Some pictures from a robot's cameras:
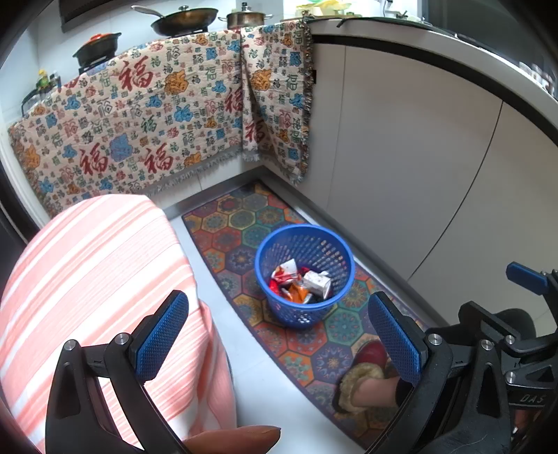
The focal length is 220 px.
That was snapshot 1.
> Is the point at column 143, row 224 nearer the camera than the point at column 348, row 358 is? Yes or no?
Yes
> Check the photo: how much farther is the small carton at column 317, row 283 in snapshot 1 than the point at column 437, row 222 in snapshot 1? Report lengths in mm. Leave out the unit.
195
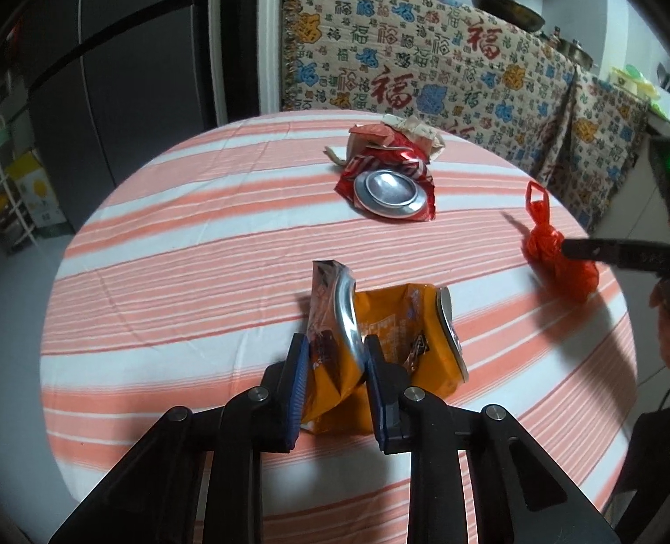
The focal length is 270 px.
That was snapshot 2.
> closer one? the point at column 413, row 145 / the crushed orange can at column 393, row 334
crushed orange can at column 393, row 334
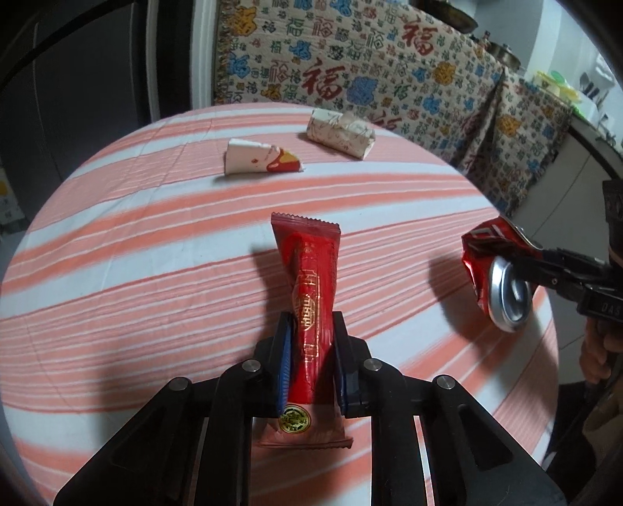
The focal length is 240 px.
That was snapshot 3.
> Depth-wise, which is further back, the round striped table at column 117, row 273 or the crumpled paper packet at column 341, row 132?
crumpled paper packet
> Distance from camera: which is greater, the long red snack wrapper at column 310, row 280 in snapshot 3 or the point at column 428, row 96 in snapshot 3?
point at column 428, row 96 in snapshot 3
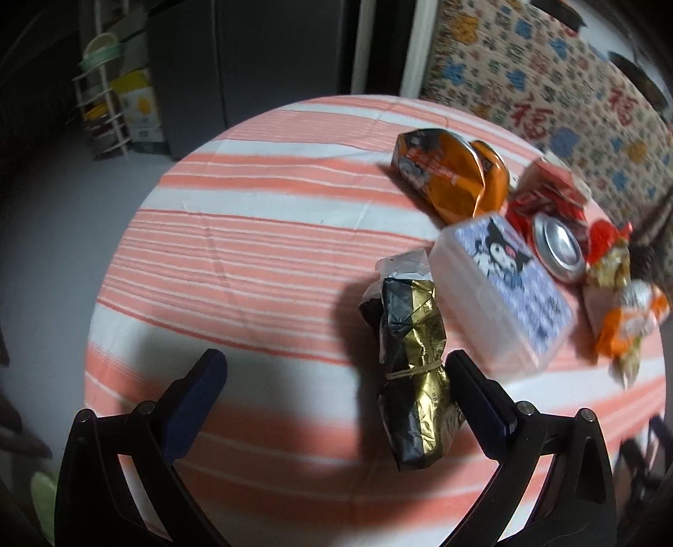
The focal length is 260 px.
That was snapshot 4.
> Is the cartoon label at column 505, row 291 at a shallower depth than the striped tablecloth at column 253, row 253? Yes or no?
Yes
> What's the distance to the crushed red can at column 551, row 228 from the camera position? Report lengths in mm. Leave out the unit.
156
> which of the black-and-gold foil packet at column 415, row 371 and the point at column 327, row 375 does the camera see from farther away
point at column 327, row 375
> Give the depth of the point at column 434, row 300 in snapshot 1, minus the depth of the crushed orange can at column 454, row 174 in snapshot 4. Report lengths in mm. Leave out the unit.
398
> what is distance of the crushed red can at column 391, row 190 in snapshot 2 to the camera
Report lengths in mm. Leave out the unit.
229
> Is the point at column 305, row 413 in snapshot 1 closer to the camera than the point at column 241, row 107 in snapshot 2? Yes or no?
Yes
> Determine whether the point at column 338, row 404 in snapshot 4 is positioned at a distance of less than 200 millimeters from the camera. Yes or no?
Yes
